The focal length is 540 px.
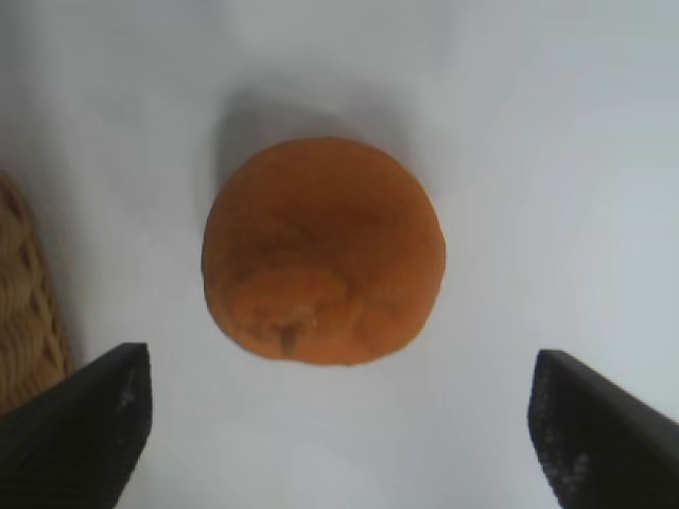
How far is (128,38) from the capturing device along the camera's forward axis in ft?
0.673

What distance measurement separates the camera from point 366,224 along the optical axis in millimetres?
160

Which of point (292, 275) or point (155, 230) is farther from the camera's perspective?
point (155, 230)

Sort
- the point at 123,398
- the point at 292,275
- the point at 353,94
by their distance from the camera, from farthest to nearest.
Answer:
the point at 353,94
the point at 292,275
the point at 123,398

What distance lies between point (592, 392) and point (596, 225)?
11.4 cm

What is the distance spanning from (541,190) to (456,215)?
3.1 centimetres

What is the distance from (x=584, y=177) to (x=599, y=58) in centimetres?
4.0

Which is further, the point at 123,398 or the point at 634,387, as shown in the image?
the point at 634,387

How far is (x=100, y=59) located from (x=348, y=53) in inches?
3.73

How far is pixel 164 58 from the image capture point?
0.673 ft

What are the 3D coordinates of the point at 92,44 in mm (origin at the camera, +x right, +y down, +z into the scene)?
(-94, -75, 207)

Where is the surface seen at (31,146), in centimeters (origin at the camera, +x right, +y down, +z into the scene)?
(-12.5, -3.9, 22.0)

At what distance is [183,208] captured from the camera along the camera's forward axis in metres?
0.217

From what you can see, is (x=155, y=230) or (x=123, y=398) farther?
(x=155, y=230)

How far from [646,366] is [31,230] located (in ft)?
0.811

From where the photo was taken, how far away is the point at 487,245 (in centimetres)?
20.4

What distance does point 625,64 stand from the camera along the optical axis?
185mm

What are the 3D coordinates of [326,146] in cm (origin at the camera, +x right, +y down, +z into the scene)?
(-0.6, -3.3, 18.4)

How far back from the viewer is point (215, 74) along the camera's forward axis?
20.4 centimetres

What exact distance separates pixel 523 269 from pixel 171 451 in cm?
17.6

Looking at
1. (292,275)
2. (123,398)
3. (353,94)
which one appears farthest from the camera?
(353,94)

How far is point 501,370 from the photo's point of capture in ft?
0.701

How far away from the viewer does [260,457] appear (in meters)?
0.245
